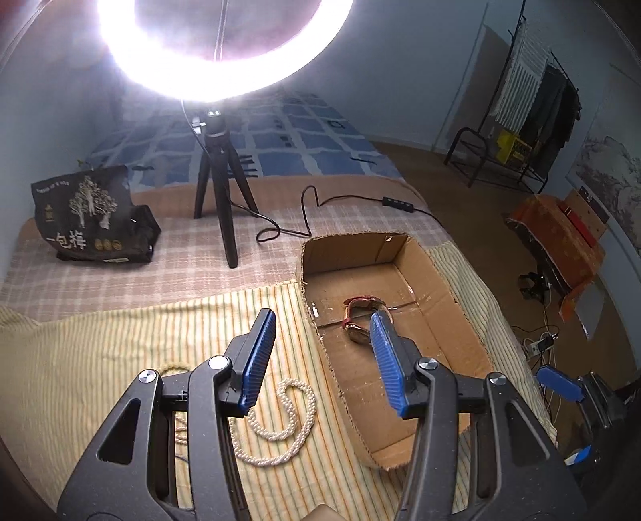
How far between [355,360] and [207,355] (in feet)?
0.548

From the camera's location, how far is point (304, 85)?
4.211 feet

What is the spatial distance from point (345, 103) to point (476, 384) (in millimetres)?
1742

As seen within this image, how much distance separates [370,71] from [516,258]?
147.2 centimetres

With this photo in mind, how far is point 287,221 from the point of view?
16.06 inches

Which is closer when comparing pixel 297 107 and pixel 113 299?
pixel 113 299

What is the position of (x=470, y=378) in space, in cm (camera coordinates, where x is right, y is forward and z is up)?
(5.4, 6.9, -4.5)

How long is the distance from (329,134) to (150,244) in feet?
2.257

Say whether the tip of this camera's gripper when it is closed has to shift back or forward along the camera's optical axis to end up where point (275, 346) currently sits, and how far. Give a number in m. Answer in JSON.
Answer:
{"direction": "forward", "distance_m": 0.131}

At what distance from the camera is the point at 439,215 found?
1.182 metres

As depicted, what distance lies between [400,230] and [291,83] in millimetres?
1314

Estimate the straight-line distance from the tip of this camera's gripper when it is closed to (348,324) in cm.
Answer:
15.1

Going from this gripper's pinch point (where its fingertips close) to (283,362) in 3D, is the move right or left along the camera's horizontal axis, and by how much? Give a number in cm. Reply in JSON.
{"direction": "left", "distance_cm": 4.1}

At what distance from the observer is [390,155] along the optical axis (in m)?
1.590

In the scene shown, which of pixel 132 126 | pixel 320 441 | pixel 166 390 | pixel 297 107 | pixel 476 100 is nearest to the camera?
pixel 166 390

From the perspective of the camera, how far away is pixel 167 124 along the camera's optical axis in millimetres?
672

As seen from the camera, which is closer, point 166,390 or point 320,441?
point 166,390

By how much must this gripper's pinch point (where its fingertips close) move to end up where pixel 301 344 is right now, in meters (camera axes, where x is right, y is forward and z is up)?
(-0.022, 0.138, -0.070)

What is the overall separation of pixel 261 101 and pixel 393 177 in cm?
67.0

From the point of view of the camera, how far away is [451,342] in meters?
0.272

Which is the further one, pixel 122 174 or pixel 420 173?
pixel 420 173

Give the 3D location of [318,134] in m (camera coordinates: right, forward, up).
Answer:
(-0.007, 0.766, 0.399)

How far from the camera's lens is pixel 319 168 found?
57.9 centimetres

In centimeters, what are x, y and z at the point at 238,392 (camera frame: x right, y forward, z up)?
(-2.6, 6.7, -4.5)

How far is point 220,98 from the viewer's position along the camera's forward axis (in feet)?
0.693

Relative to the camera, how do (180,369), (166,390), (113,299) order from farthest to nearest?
(113,299) → (180,369) → (166,390)

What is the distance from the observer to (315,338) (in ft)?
0.751
